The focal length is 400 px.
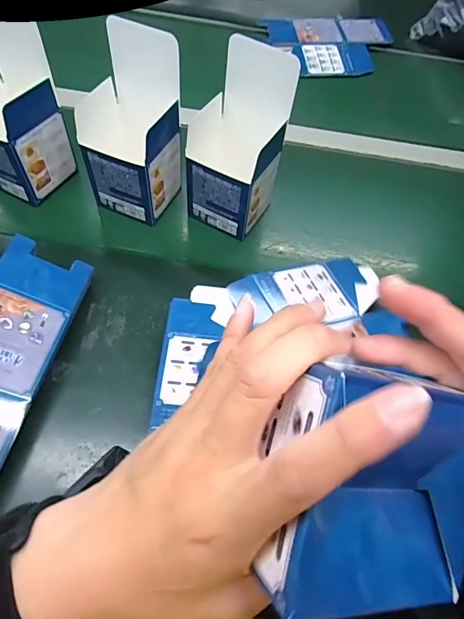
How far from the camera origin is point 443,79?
0.756 metres

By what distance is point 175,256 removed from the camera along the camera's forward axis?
51.6 centimetres

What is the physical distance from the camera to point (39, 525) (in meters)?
0.171

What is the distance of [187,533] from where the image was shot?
13.9cm

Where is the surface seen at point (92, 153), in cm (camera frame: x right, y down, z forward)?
(-15.1, -16.9, 43.1)

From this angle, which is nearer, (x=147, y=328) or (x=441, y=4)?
(x=147, y=328)

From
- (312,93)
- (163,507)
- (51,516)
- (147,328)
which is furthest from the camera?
(312,93)

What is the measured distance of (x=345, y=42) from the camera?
0.683m

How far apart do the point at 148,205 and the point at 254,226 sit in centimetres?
13.4

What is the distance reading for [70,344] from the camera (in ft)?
1.333

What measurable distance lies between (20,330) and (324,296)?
0.978 ft

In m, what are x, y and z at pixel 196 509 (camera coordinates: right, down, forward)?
(-0.012, 0.070, 0.139)

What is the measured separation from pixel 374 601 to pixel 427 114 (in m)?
0.897

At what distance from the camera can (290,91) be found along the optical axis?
40.3cm

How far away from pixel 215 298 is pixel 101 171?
0.656ft

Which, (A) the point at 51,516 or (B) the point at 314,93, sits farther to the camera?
(B) the point at 314,93

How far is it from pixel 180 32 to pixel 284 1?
227mm

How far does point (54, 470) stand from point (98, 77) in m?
0.402

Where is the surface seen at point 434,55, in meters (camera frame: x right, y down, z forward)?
(0.369, -0.463, 0.724)

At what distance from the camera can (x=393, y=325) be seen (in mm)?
418

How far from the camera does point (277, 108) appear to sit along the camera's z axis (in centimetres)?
42.3

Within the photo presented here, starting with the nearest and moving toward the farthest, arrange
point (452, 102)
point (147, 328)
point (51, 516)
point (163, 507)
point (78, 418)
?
point (163, 507) < point (51, 516) < point (78, 418) < point (147, 328) < point (452, 102)

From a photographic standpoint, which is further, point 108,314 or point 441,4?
point 441,4
